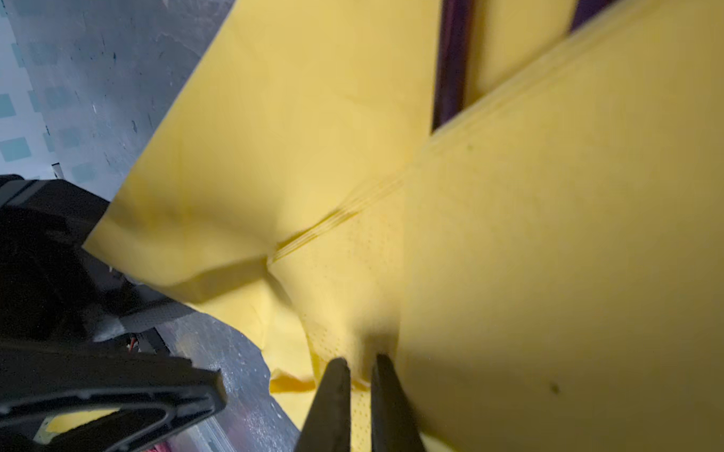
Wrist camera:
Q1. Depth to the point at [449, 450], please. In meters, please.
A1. 0.075 m

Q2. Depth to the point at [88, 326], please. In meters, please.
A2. 0.155 m

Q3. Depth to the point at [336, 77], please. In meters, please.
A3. 0.066 m

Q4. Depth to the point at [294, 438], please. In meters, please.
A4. 0.176 m

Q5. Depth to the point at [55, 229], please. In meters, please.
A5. 0.128 m

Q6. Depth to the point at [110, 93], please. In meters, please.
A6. 0.195 m

